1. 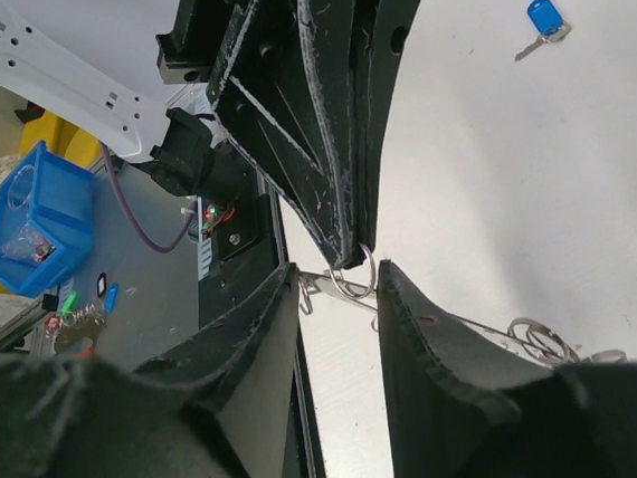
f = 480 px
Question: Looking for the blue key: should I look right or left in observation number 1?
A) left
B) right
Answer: B)

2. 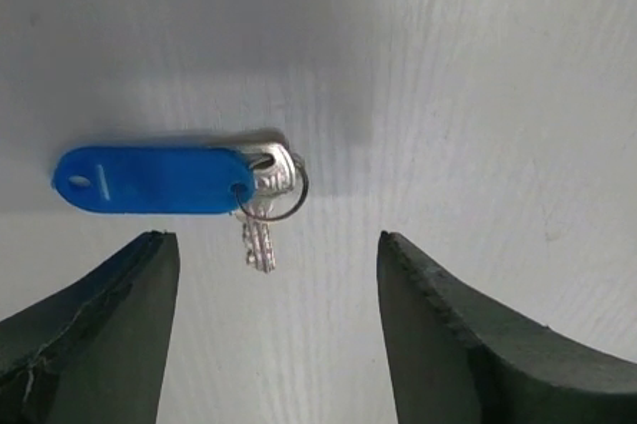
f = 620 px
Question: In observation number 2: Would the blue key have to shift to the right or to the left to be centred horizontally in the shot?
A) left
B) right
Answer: B)

